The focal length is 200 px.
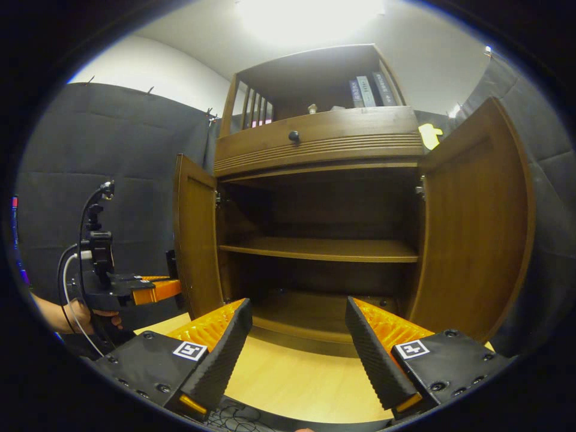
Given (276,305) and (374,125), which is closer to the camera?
(374,125)

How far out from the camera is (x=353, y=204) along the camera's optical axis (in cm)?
80.5

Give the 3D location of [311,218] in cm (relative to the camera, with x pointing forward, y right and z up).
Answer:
(89.0, 10.7, -1.4)

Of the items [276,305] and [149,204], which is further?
[149,204]

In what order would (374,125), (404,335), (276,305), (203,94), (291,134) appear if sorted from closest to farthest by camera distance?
(404,335) < (374,125) < (291,134) < (276,305) < (203,94)

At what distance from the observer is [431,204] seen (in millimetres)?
283

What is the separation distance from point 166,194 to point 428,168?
135.1 cm

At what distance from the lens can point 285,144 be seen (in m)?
0.467

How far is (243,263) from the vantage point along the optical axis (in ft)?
2.344

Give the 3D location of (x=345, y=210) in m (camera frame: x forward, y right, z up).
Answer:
(0.821, 0.251, 0.026)

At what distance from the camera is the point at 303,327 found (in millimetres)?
524

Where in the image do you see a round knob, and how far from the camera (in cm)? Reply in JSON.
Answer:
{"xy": [293, 136], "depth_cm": 44.0}

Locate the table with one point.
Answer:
(297, 377)

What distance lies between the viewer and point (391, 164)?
14.04 inches

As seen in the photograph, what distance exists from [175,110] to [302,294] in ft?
5.372

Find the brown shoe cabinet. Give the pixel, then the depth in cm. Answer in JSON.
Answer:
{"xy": [321, 138], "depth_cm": 42.4}

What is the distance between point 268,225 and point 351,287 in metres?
0.513

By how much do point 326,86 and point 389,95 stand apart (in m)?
0.409

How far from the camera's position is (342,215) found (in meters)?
0.826

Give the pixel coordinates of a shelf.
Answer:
[321,249]

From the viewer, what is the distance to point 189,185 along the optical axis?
0.408 m
